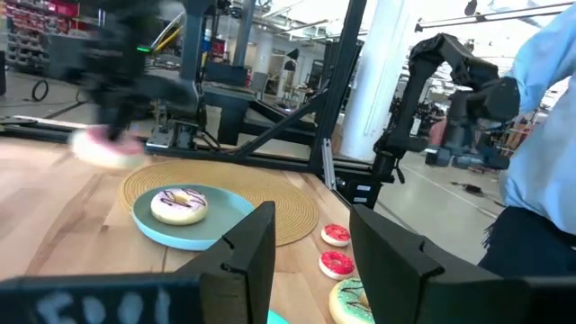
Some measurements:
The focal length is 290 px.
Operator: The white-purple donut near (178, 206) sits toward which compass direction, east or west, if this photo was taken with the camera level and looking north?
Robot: west
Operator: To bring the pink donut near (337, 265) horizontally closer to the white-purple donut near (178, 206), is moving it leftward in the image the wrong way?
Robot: no
